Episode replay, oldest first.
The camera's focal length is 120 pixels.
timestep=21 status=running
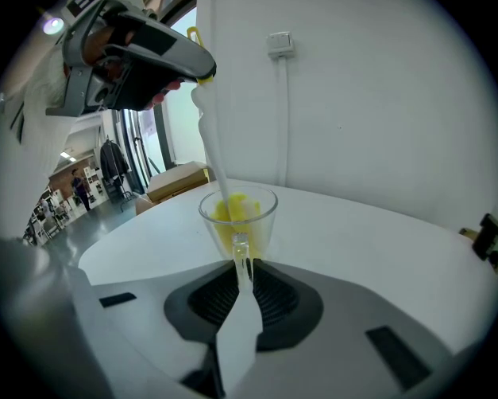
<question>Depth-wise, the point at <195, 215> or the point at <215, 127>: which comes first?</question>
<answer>the point at <195, 215></answer>
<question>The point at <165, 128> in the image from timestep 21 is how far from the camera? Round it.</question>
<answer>1.01 m</answer>
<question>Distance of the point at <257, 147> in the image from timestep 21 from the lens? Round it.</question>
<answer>0.42 m</answer>
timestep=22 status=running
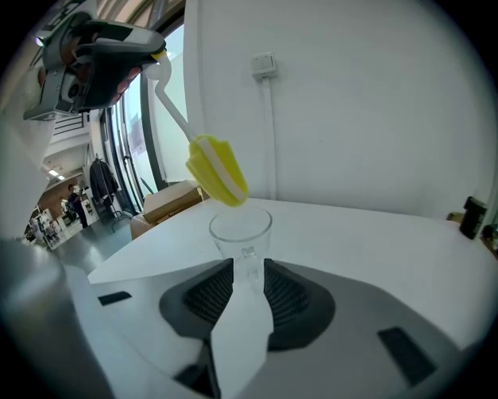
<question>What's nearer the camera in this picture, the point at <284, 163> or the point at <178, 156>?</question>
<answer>the point at <284, 163></answer>
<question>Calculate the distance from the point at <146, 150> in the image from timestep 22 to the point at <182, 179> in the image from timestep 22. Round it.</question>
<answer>0.58 m</answer>
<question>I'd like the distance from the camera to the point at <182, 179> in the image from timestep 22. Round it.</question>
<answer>1.06 m</answer>
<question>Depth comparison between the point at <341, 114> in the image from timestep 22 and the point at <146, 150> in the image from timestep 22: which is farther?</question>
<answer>the point at <146, 150> in the image from timestep 22</answer>
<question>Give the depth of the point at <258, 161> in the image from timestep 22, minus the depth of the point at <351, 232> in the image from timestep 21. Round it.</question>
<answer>0.25 m</answer>
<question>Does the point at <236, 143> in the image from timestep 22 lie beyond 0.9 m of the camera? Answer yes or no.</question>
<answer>no</answer>
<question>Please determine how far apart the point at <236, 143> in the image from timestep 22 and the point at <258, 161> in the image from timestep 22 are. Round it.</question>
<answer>0.11 m</answer>
